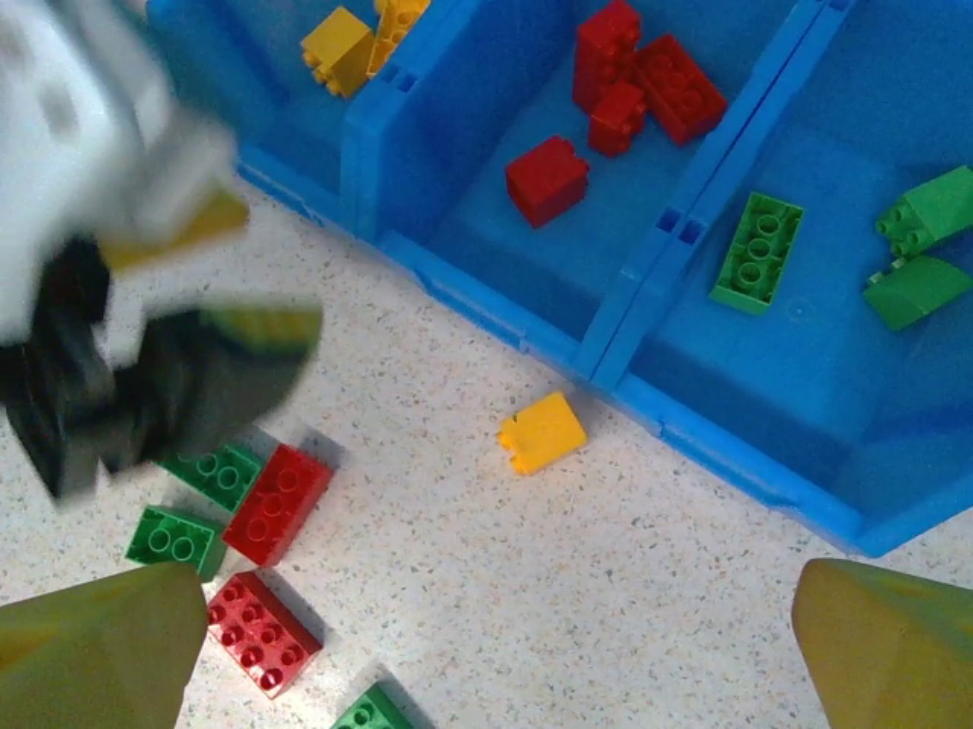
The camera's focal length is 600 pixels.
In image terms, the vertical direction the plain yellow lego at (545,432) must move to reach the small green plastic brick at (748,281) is up.
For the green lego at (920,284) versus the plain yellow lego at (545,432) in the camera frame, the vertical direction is up.
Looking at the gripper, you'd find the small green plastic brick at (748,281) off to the right in this shot.
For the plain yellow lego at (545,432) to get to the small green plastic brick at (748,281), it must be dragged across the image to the right.
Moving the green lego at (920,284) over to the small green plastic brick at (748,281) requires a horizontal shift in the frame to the left.
